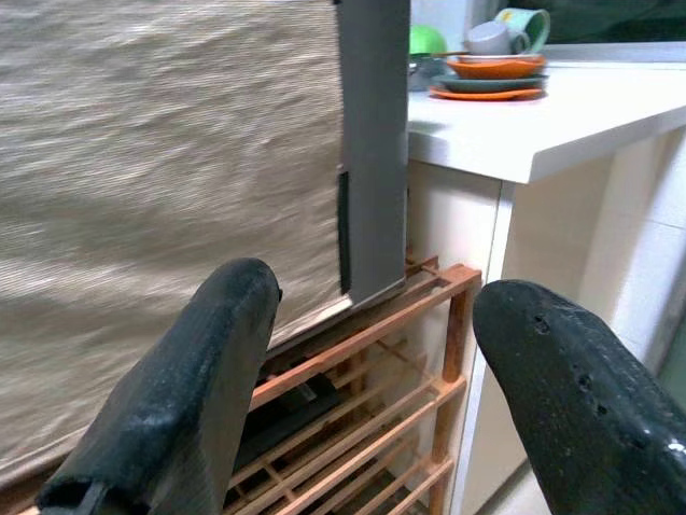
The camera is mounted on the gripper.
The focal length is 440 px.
Between the cloth located at (159, 194) and pixel (287, 372), the one that lies farther from the camera is pixel (287, 372).
The distance from the camera to pixel (295, 356) is 41.7 cm.
Seen from the camera, of pixel (130, 206) and pixel (518, 373) the further one is pixel (130, 206).
Looking through the camera, pixel (428, 188) is about 57.2 cm away.
Between pixel (641, 233) and pixel (152, 270), the greater distance from the camera belongs to pixel (641, 233).
